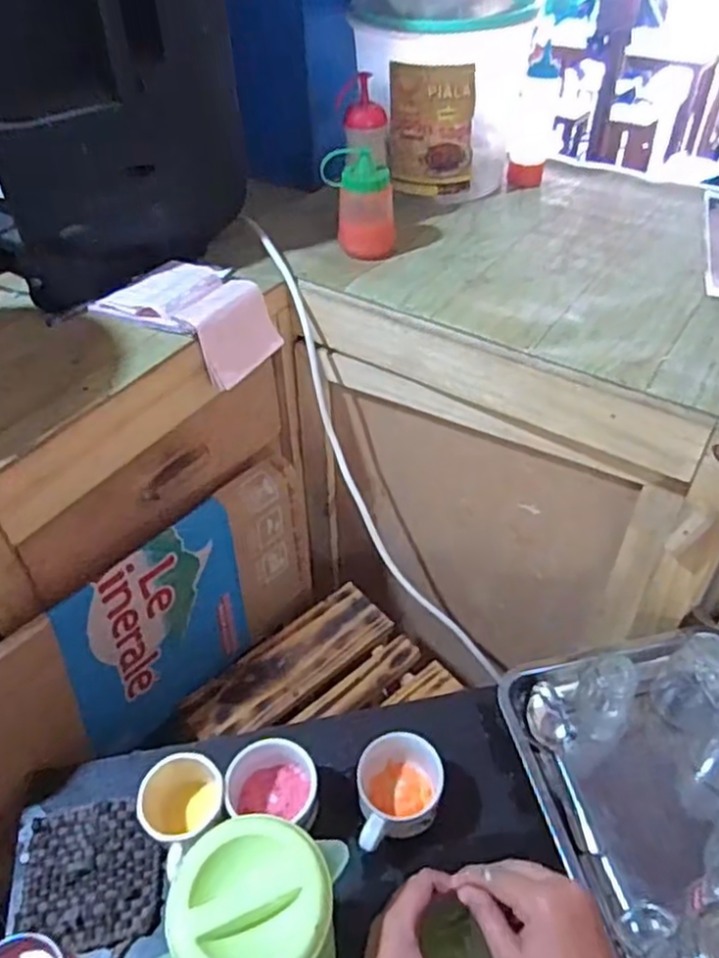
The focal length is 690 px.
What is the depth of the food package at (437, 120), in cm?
96.4
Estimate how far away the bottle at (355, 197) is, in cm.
89.0
